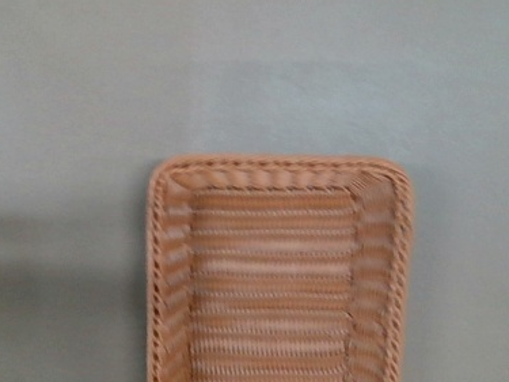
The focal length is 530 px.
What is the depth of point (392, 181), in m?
0.485
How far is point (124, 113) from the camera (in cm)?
54.1
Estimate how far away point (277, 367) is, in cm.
56.7
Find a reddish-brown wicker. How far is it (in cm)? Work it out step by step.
Pixel: (278, 256)
Endpoints: (149, 326), (402, 326)
Span in the image = 402 - 149 = 253 px
Actual span: about 24.2 cm
Depth = focal length * actual span / span in the image = 530 * 24.2 / 253 = 50.7 cm
